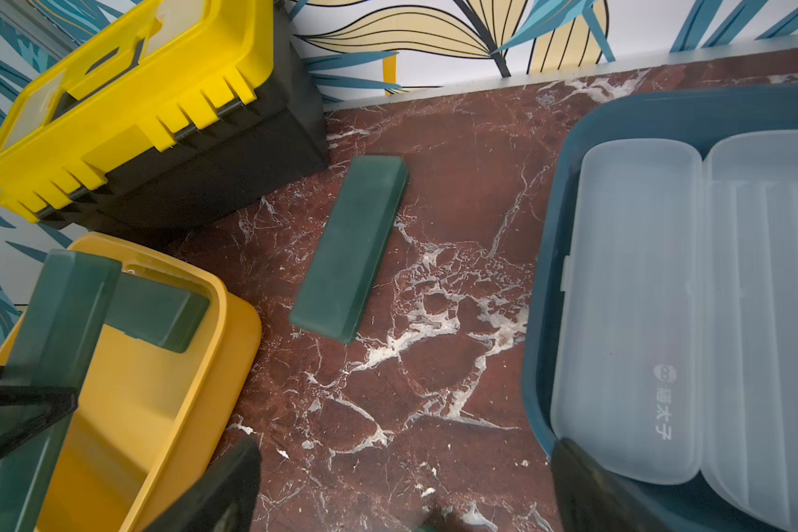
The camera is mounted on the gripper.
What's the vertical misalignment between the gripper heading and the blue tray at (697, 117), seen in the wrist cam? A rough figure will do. 3 inches up
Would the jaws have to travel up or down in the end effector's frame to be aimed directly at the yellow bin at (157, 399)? Down
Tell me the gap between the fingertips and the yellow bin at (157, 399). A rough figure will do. Roughly 16 inches
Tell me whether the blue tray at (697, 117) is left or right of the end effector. Right
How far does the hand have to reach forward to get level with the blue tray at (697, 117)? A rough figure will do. Roughly 7 inches
